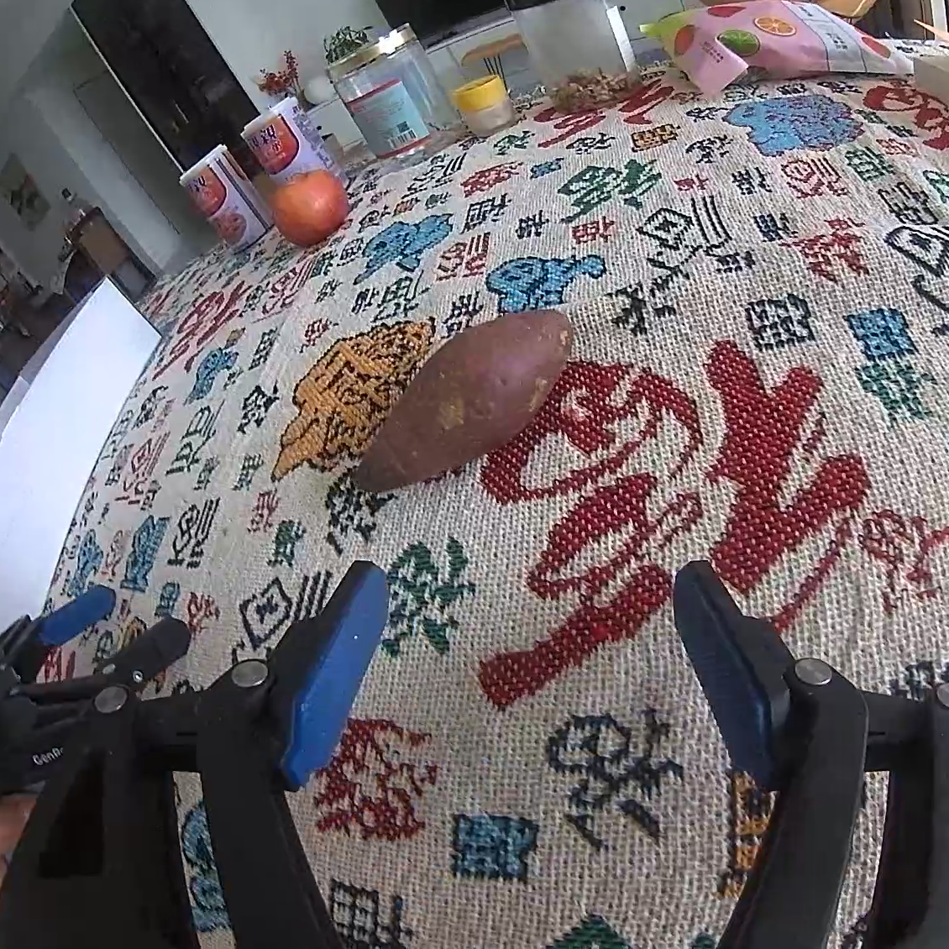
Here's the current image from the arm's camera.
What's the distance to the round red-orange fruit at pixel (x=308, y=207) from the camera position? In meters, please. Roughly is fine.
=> Around 0.36 meters.
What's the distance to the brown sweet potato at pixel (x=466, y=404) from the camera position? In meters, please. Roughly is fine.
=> Around 0.16 meters.
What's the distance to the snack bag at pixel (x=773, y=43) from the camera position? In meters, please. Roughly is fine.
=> Around 0.26 meters.
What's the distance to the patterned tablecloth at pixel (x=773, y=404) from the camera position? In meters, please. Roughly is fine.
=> Around 0.15 meters.
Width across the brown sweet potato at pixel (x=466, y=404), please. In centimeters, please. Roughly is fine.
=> Maybe 4 centimeters.
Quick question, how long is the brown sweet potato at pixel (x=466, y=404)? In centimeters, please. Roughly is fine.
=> close to 7 centimeters
